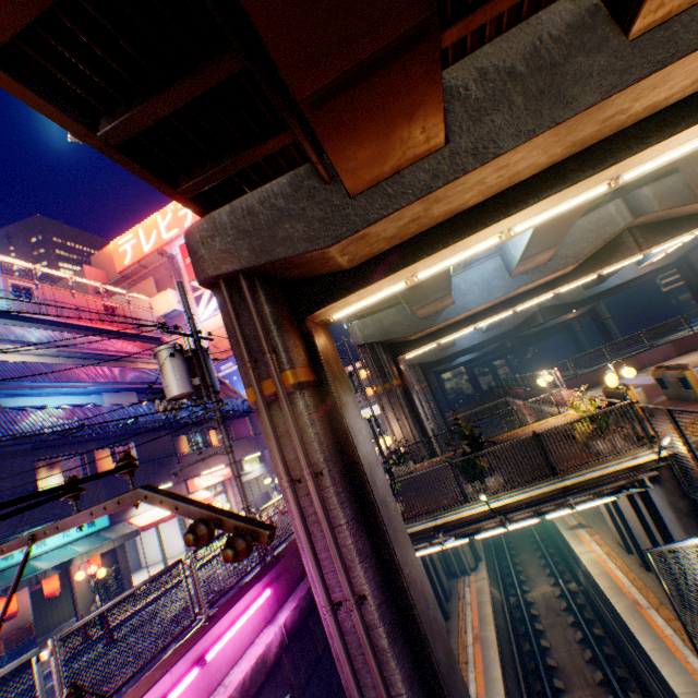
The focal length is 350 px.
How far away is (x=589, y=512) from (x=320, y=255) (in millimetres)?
22465

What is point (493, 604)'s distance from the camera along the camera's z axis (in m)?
16.4

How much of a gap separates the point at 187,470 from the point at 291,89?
19.7 m

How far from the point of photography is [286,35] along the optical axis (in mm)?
4055

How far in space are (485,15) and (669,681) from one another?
1659 cm

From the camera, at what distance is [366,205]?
716cm

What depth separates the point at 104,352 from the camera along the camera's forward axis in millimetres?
22516

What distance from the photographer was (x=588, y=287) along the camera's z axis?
36.9m

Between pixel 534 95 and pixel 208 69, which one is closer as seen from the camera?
pixel 208 69

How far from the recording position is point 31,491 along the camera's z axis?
41.6 ft

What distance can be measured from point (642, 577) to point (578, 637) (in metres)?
3.44

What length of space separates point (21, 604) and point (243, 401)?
55.7 feet

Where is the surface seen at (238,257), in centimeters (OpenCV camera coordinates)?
(-253, -208, 796)

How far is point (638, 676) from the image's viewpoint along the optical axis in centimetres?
1151

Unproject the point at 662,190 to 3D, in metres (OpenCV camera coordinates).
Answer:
(15.85, -8.02, 17.64)

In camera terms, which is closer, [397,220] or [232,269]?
[397,220]

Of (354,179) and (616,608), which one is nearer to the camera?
(354,179)

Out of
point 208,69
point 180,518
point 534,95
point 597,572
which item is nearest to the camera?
point 208,69

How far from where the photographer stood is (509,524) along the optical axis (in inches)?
453

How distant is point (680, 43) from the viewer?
580cm

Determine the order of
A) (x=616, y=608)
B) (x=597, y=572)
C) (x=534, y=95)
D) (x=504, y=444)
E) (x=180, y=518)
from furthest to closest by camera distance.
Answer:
(x=180, y=518)
(x=597, y=572)
(x=616, y=608)
(x=504, y=444)
(x=534, y=95)

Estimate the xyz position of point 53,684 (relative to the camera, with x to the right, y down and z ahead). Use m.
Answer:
(-8.39, 9.53, 9.92)

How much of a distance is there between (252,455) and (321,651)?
19133mm
